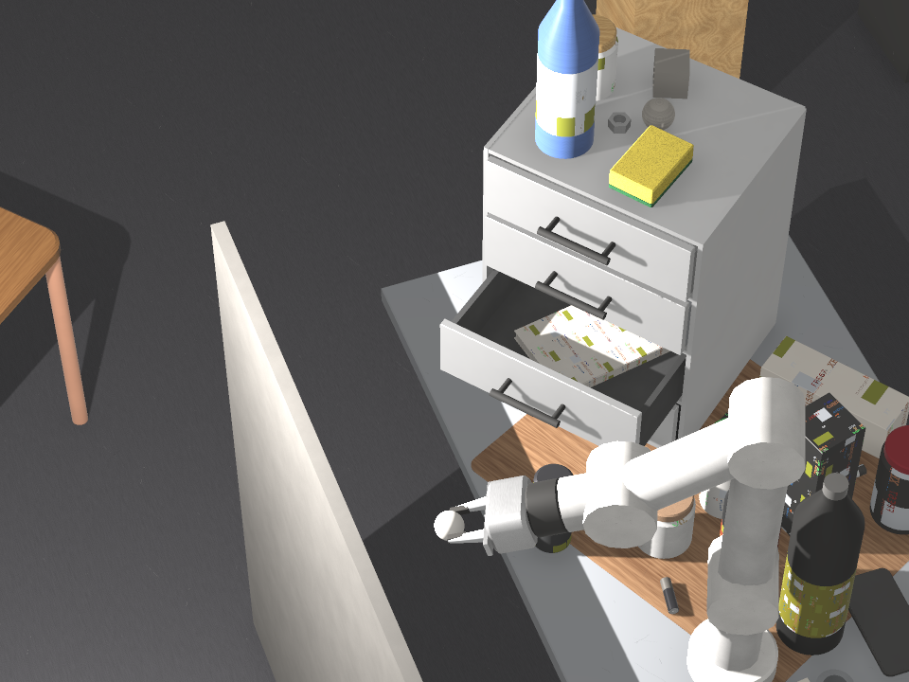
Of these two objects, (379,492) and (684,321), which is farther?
(379,492)

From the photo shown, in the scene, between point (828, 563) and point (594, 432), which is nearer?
point (828, 563)

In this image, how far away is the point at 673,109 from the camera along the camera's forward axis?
3.348m

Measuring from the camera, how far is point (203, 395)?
15.110 ft

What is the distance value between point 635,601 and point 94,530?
131.3 cm

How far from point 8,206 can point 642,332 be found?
186.1 centimetres

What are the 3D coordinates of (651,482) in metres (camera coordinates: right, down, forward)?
(0.231, 0.165, 3.045)

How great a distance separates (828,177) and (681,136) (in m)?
1.640

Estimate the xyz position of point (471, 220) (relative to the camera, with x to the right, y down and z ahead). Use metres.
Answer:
(0.031, -0.226, 4.876)

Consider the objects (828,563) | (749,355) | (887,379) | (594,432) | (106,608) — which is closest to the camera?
(828,563)

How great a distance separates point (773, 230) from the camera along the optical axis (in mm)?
3499

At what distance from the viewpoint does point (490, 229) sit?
11.285 feet

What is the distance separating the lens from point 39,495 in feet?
14.645

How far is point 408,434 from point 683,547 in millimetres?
1173

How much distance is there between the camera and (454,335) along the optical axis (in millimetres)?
3445

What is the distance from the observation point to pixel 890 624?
337.9cm

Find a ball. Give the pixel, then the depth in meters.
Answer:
(448, 524), 3.152 meters

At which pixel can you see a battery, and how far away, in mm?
[669,595], 3402 mm

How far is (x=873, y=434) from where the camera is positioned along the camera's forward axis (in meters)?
3.535
